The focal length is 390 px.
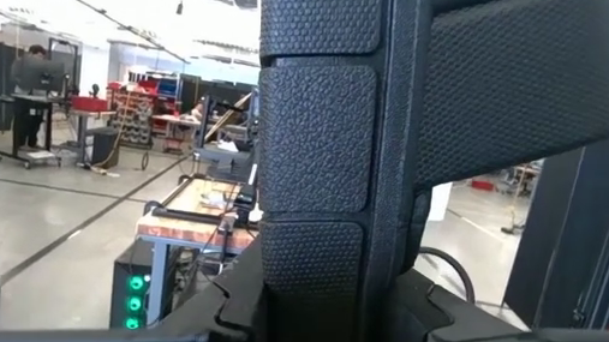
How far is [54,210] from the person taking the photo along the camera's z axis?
3719 millimetres

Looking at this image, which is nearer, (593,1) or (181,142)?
(593,1)

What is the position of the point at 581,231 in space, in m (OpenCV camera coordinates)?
(1.713, 0.374, 2.472)

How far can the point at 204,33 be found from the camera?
16.916ft

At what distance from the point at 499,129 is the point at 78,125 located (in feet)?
19.626

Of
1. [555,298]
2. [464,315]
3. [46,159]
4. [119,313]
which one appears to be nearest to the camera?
[464,315]

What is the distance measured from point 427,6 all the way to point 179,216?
1.724 metres

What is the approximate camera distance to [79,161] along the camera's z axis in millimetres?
5185

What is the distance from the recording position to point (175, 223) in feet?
5.242

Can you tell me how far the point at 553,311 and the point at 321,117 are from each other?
3147 mm

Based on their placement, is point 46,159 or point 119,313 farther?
point 46,159

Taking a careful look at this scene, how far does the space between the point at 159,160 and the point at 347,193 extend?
5861mm

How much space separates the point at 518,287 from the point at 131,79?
4.992 m

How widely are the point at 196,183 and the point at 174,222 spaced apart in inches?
30.31

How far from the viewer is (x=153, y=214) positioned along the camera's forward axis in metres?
1.649

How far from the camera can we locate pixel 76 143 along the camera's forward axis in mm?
5218

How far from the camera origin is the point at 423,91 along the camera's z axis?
0.233 feet

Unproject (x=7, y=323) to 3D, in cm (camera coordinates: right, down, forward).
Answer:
(-164.7, 84.6, 201.6)

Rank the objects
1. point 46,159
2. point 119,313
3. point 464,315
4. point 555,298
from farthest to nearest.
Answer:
point 46,159, point 555,298, point 119,313, point 464,315

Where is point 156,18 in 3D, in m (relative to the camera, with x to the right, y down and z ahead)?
(-1.918, -1.976, 5.001)

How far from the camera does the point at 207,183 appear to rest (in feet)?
7.724

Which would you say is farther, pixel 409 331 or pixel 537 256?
pixel 537 256

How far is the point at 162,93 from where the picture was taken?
528.2 cm
